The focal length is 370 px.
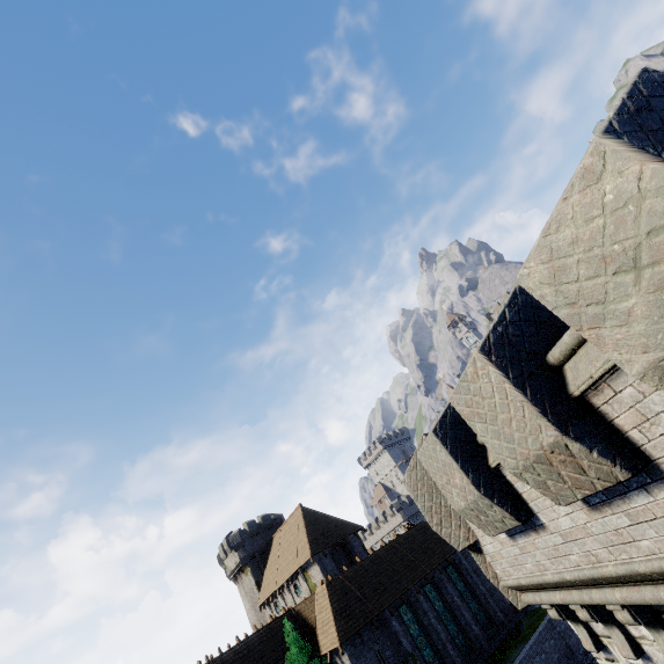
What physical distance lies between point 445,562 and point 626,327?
3466 cm

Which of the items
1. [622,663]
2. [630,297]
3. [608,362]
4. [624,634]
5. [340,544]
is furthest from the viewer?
[340,544]

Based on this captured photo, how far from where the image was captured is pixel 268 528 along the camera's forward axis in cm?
4967

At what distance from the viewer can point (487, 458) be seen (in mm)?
6177

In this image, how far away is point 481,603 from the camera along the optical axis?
1170 inches

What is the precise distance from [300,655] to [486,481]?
19.4 metres

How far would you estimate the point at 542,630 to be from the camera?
2543 centimetres

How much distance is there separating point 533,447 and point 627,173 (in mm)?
2993

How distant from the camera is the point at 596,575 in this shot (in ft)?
16.3

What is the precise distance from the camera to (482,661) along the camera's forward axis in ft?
86.8

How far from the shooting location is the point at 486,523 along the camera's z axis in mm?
6438

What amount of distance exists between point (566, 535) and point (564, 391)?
2.58m

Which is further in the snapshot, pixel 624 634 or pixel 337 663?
pixel 337 663

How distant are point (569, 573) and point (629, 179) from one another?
18.5 ft

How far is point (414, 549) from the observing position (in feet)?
103

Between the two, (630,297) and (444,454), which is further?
(444,454)

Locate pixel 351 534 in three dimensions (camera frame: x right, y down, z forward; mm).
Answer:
(1986, 20957, 38804)

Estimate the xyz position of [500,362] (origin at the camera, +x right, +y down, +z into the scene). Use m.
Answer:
(1.91, 0.34, 4.30)

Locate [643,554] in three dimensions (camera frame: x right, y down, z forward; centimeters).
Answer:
(340, 243, 422)

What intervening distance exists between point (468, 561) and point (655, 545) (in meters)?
34.1

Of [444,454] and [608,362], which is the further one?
[444,454]

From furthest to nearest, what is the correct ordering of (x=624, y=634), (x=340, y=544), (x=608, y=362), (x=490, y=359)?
(x=340, y=544) → (x=624, y=634) → (x=490, y=359) → (x=608, y=362)

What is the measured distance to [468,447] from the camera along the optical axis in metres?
6.31
